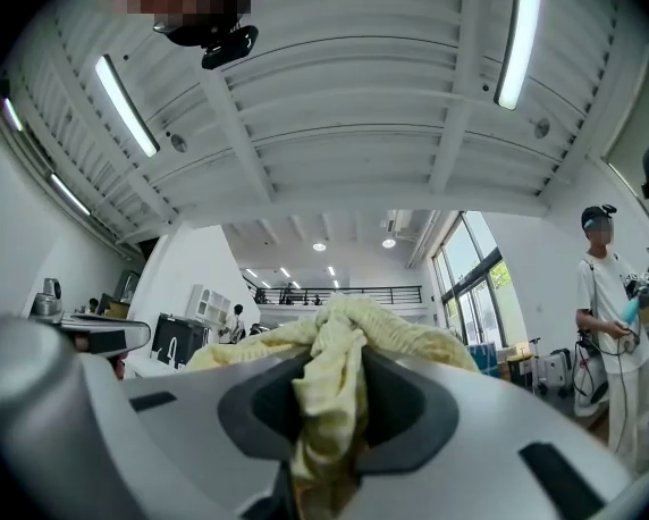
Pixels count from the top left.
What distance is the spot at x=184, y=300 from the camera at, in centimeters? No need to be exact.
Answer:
Approximately 296 centimetres
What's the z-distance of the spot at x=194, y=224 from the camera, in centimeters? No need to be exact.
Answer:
Approximately 236 centimetres
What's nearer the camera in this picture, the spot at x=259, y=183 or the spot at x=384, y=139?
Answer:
The spot at x=384, y=139
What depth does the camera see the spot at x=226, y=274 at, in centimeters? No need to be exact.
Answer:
Approximately 428 centimetres
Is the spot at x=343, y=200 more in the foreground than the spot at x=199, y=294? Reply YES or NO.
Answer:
YES
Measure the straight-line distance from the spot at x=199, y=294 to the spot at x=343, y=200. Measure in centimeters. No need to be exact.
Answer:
Approximately 351 centimetres
